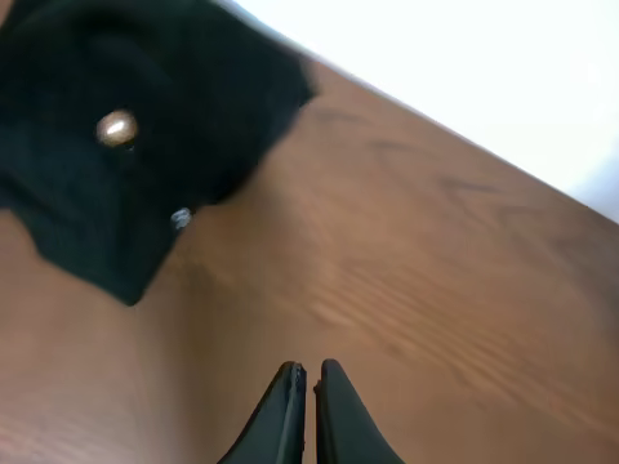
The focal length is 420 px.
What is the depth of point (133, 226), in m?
0.373
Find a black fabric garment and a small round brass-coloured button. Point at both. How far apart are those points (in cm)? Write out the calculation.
Black fabric garment: at (163, 59), depth: about 44.3 cm
Small round brass-coloured button: at (116, 129), depth: about 39.5 cm
Offset in the image plane: about 9.0 cm
Depth offset = 44.3 - 39.5 = 4.8 cm
Total distance = sqrt(offset in the image plane^2 + depth offset^2) = sqrt(9.0^2 + 4.8^2) = 10.2 cm
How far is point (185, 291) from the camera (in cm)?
39.9
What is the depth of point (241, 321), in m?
0.408
